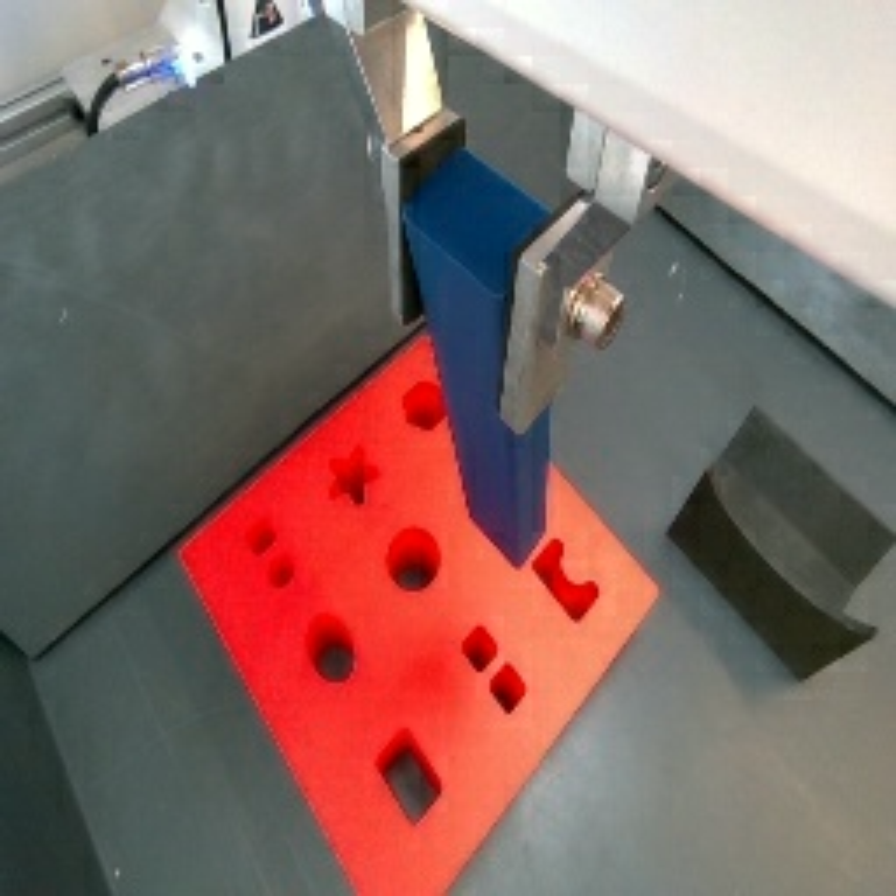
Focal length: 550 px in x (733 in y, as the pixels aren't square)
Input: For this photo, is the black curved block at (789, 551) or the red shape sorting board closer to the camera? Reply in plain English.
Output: Pretty sure it's the red shape sorting board.
